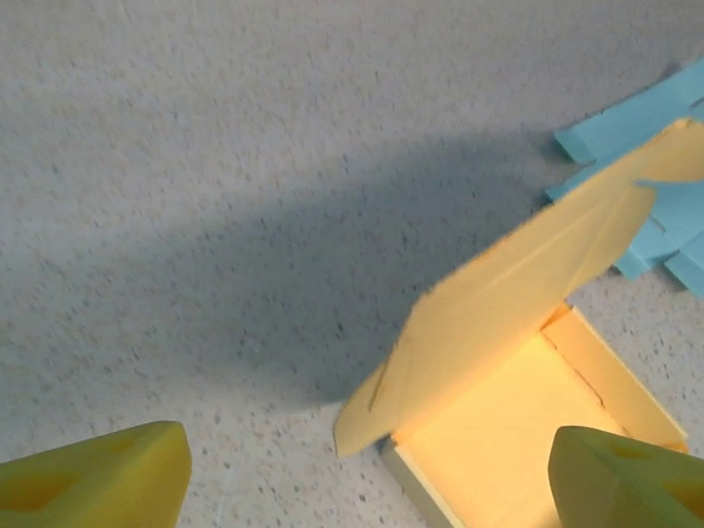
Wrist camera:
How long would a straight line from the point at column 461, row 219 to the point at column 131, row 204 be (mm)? ~243 mm
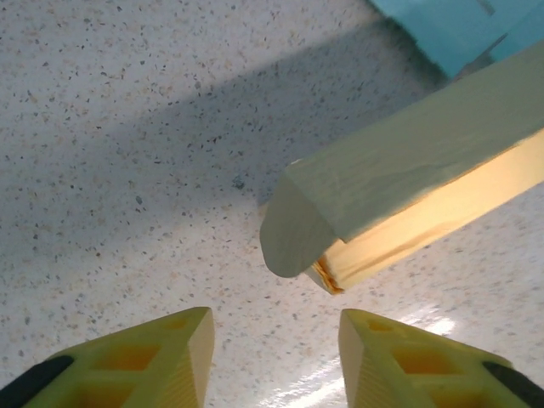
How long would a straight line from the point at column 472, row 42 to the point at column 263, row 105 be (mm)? ~169 mm
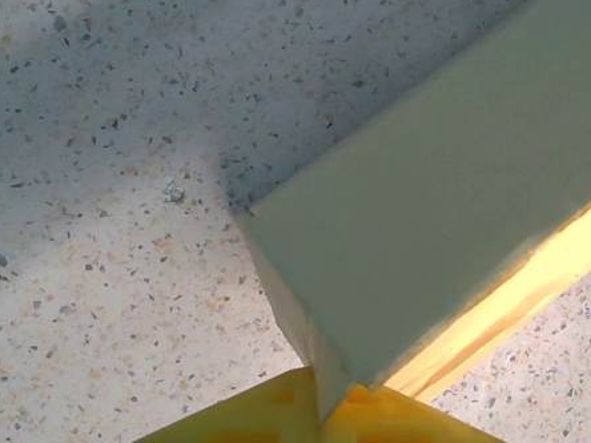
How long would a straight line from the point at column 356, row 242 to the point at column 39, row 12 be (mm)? ~160 mm
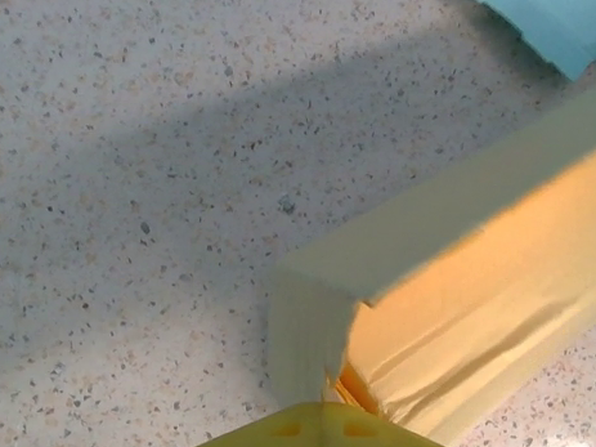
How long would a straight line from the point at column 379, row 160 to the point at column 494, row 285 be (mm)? ~80 mm
